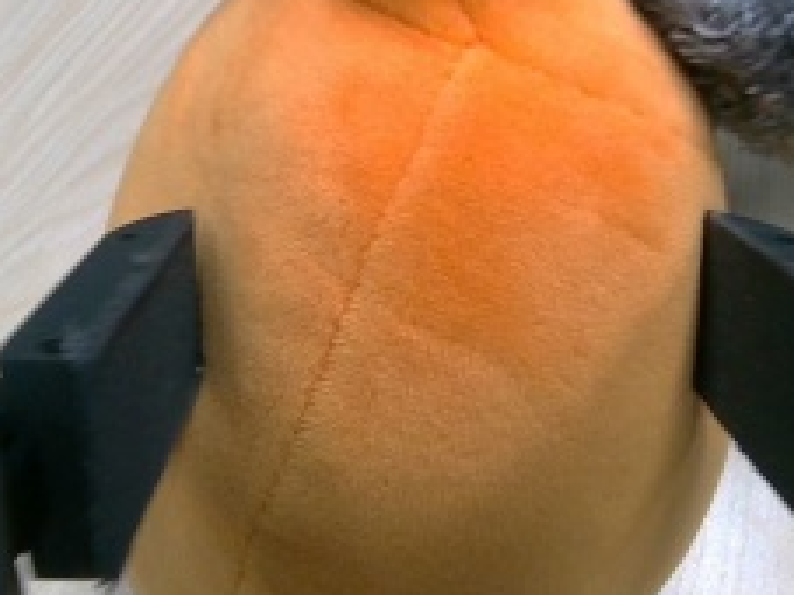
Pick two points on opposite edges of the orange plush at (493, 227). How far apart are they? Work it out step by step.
True span ≈ 6.1 cm
Endpoints: (197, 231), (701, 225)
Apparent span = √((701 − 197)² + (231 − 225)²) = 504 px
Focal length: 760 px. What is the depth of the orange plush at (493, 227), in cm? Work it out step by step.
Distance = focal length × true span / apparent span = 760 × 6.1 / 504 = 9.2 cm
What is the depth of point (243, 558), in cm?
8.7
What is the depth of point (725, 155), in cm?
25.4
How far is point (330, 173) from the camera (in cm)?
8.5
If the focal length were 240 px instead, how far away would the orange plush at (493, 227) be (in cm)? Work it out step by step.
Distance = focal length × true span / apparent span = 240 × 6.1 / 504 = 2.9 cm
